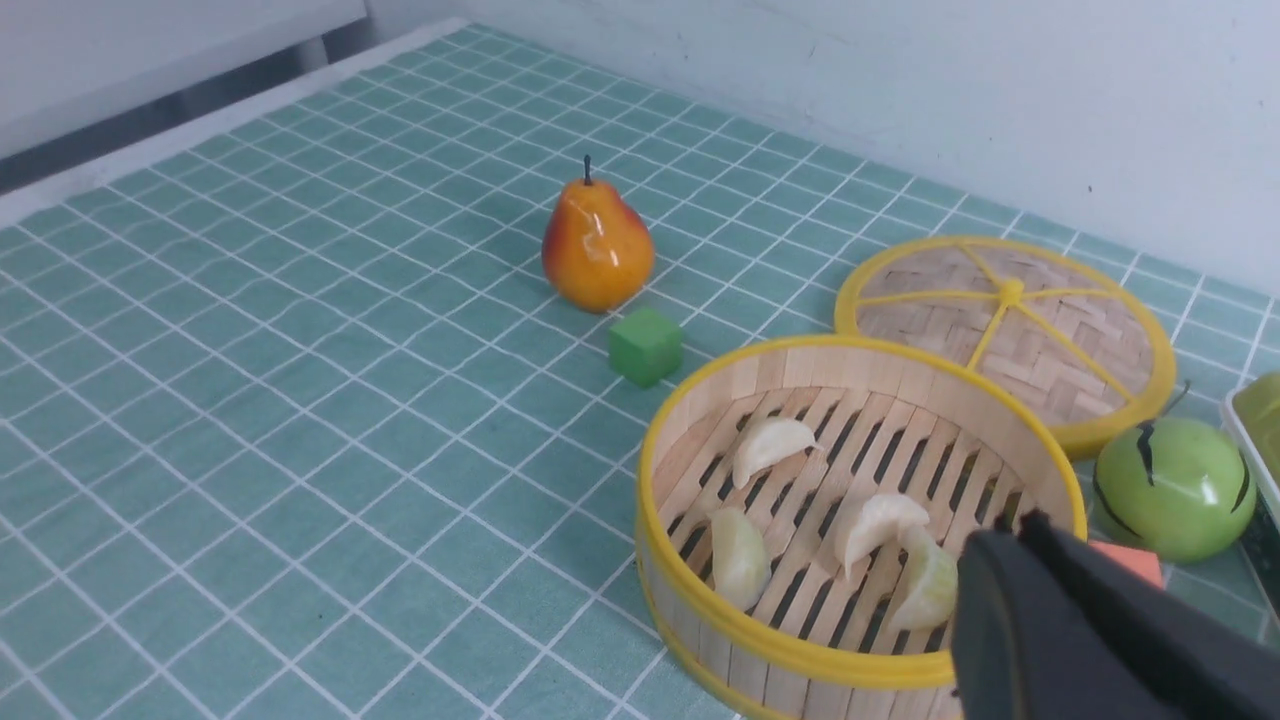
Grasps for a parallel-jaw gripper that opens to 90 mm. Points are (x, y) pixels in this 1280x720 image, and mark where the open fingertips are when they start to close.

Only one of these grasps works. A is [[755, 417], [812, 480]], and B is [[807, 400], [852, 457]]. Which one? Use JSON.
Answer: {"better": "A", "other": "misses"}

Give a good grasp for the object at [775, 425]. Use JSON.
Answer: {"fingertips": [[742, 430], [789, 484]]}

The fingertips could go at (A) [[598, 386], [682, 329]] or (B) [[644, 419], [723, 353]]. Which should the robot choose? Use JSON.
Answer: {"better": "A", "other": "misses"}

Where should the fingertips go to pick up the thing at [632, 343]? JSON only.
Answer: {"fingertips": [[583, 349], [712, 368]]}

